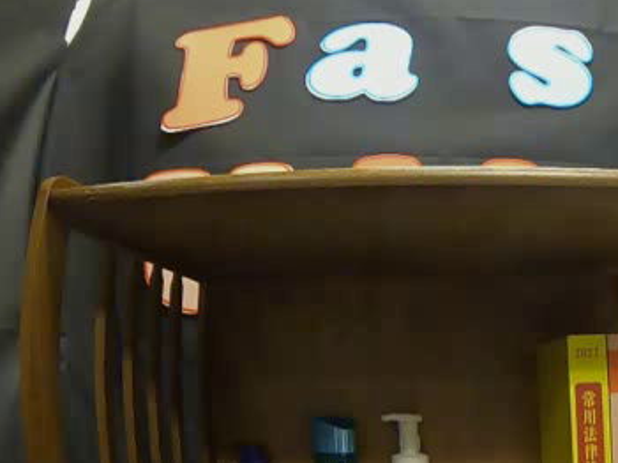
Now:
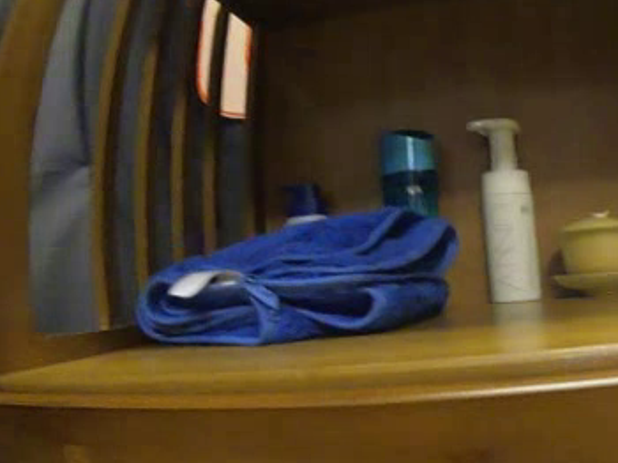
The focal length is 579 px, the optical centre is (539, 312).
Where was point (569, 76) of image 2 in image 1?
[465, 367]
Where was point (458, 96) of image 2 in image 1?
[374, 375]
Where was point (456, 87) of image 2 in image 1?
[372, 367]
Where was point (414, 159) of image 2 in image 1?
[339, 444]
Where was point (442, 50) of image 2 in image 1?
[361, 334]
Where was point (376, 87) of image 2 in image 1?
[305, 362]
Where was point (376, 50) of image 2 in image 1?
[306, 326]
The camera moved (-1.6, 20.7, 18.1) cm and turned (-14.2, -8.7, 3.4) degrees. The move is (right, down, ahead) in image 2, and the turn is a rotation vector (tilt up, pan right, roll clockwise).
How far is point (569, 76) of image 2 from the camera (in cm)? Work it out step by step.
Match in image 1: (465, 367)
Lens distortion: too large to triangulate
Depth ≈ 63.0 cm
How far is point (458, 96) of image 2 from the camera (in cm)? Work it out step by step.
Match in image 1: (374, 375)
Lens distortion: too large to triangulate
Depth ≈ 62.8 cm
